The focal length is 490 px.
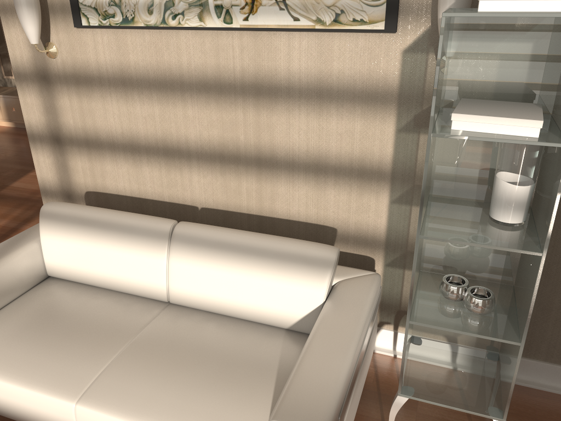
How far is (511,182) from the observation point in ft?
4.85

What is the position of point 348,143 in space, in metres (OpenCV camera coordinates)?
(0.30, -0.29, 2.11)

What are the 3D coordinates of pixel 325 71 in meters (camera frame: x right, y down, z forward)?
(0.19, -0.58, 2.03)

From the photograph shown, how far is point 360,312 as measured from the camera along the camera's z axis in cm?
178

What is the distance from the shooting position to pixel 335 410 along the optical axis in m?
1.39

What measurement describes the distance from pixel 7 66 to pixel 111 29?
5.63 meters

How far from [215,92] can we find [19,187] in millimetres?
3207

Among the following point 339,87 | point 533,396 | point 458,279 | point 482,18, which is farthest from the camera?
point 533,396

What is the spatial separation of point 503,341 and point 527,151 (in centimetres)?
60

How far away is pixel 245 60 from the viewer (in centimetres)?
213

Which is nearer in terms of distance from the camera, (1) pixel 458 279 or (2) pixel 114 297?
(1) pixel 458 279

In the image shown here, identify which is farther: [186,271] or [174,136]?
[174,136]

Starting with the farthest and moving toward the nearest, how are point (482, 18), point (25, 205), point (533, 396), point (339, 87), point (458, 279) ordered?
point (25, 205) → point (533, 396) → point (339, 87) → point (458, 279) → point (482, 18)

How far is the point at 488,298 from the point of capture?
63.9 inches

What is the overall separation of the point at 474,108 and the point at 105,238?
1.62 meters

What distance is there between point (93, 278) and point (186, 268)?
1.68 ft

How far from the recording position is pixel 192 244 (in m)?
2.06

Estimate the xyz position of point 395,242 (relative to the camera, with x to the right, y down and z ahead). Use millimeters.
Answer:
(526, 146, 2217)

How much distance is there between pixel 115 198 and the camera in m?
2.70

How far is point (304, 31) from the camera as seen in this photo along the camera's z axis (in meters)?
1.99

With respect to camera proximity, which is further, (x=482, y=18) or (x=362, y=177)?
(x=362, y=177)

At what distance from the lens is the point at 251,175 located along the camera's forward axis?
234cm

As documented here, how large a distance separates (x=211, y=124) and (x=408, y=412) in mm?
1564
